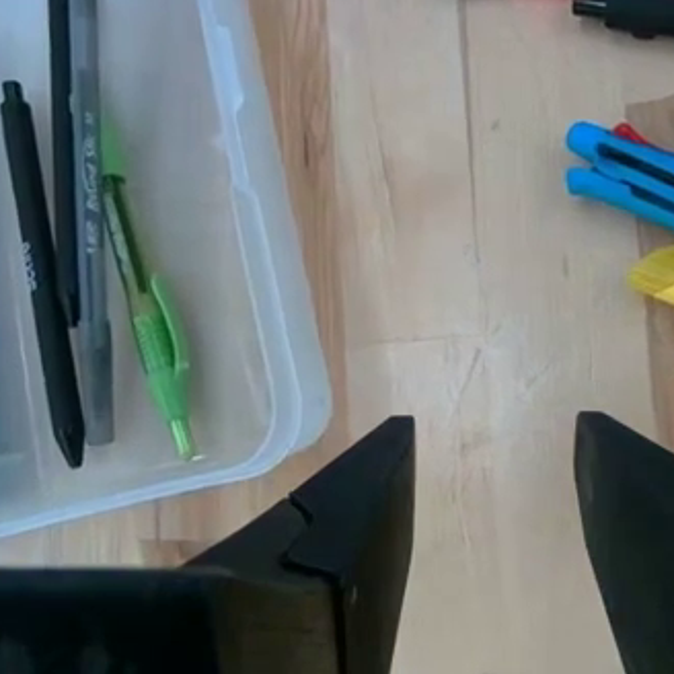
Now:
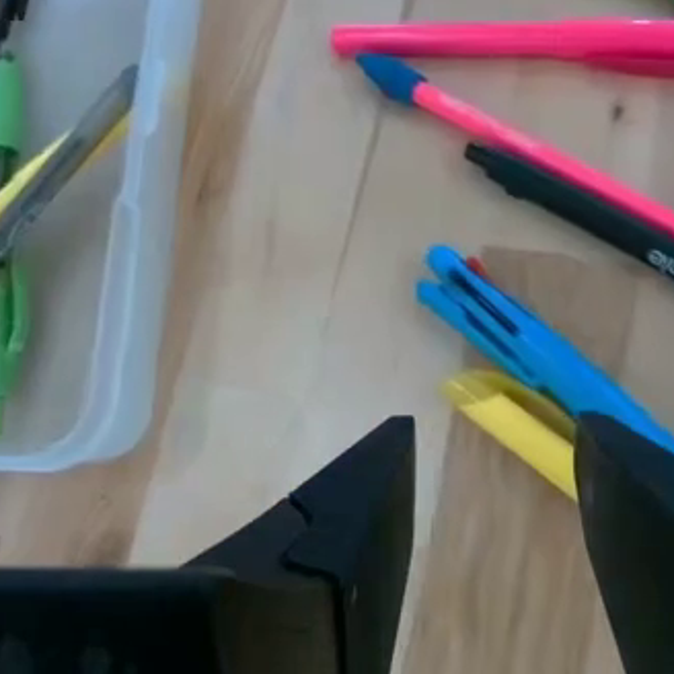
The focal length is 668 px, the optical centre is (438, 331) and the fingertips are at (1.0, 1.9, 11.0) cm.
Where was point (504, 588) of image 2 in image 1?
out of view
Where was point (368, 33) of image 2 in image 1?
out of view
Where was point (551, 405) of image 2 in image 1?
out of view
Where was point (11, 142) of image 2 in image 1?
[116, 170]
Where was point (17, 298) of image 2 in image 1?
[168, 318]
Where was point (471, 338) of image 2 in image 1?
[645, 213]
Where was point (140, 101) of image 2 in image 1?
[218, 77]
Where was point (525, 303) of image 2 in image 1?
out of view
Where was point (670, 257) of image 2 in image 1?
out of view
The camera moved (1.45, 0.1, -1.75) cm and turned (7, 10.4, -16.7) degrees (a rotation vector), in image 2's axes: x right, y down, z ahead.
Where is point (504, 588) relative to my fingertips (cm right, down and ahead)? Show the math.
Same point in image 1: out of view, so can't triangulate
Depth ≈ 17.9 cm
Right of the camera = (x - centre x) * depth / focal length = (504 - 438) * 17.9 / 668 = 1.8 cm
Down from the camera = (y - centre y) * depth / focal length = (588 - 331) * 17.9 / 668 = 6.9 cm
From the fingertips = (right, down, depth) - fingertips = (1.8, 6.9, 17.9) - (1.0, 1.9, 11.0) = (0.8, 5.0, 6.9) cm
Would closing now pinch that exact spot? no
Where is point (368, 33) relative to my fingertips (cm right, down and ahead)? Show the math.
Same point in image 1: out of view, so can't triangulate
Depth ≈ 22.1 cm
Right of the camera = (x - centre x) * depth / focal length = (368 - 438) * 22.1 / 668 = -2.3 cm
Down from the camera = (y - centre y) * depth / focal length = (33 - 331) * 22.1 / 668 = -9.9 cm
From the fingertips = (right, down, depth) - fingertips = (-2.3, -9.9, 22.1) - (1.0, 1.9, 11.0) = (-3.3, -11.8, 11.1) cm
Would closing now pinch that exact spot? no
